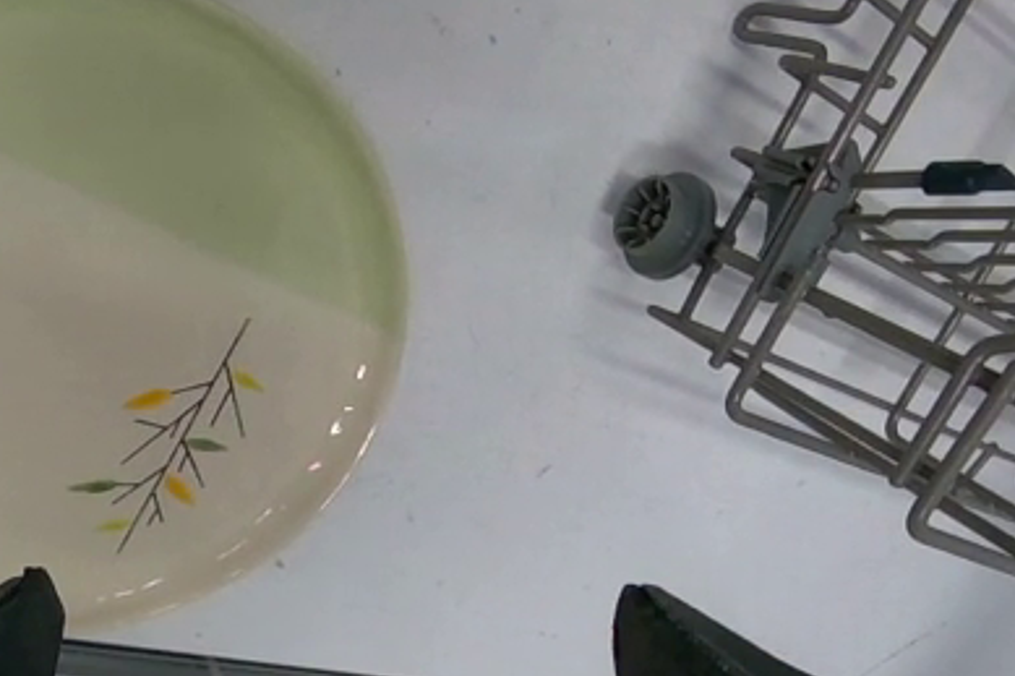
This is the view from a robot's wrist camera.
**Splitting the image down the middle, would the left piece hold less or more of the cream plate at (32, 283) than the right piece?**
more

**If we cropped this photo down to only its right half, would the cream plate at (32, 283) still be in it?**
no

